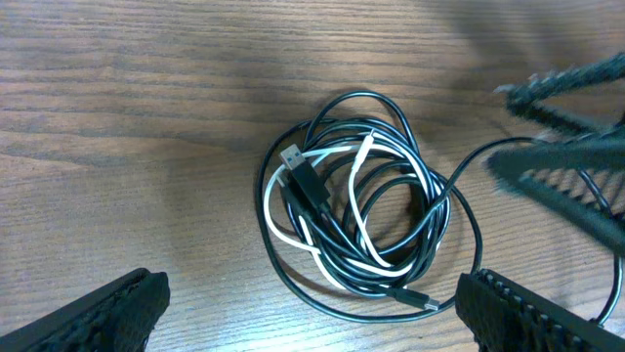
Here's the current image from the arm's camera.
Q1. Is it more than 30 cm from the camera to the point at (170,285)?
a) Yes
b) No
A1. b

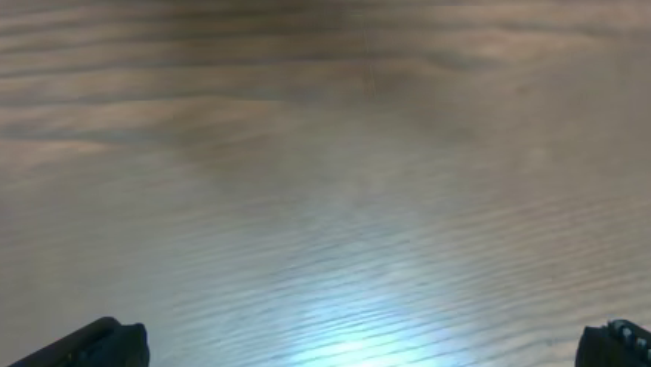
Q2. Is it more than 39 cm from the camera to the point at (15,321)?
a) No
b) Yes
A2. a

